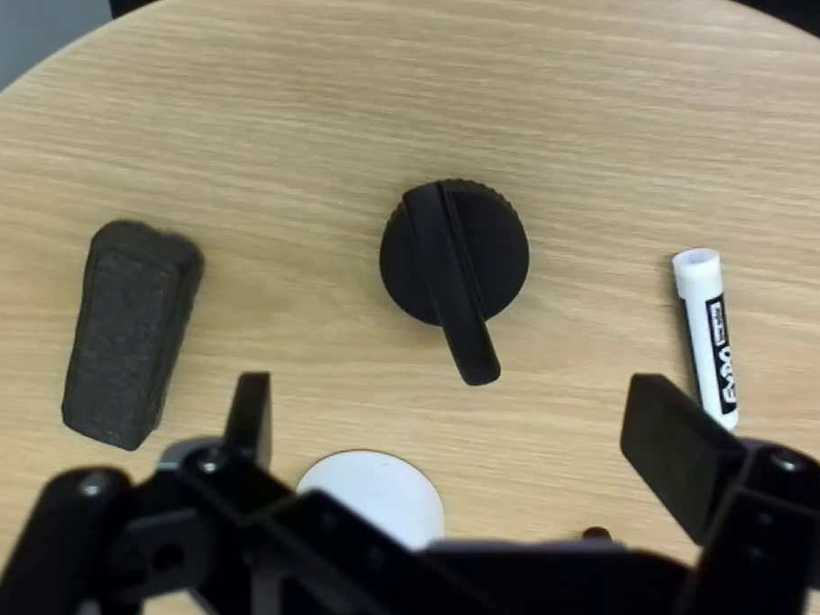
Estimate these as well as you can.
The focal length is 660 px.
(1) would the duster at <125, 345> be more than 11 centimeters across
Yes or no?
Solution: no
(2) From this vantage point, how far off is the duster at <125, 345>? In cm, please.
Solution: 34.3 centimeters
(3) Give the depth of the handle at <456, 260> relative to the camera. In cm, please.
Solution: 26.7 centimeters
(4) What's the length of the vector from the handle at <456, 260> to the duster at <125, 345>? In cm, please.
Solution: 17.8 centimeters
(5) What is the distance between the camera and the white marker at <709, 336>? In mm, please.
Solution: 305 millimeters
